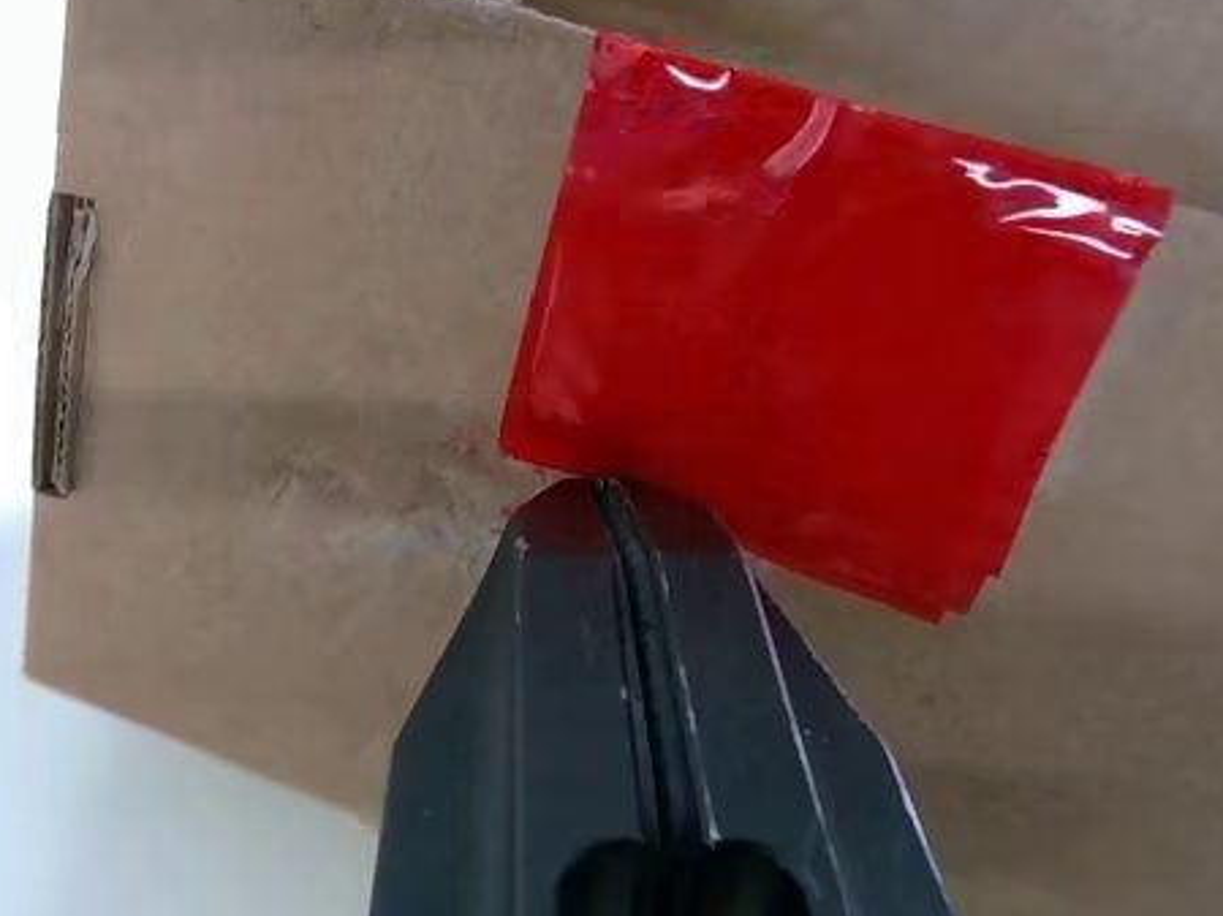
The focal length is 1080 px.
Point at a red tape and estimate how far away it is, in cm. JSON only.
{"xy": [819, 357], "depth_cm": 8.8}
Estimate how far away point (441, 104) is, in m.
0.09
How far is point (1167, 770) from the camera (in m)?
0.09
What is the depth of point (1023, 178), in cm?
7.8
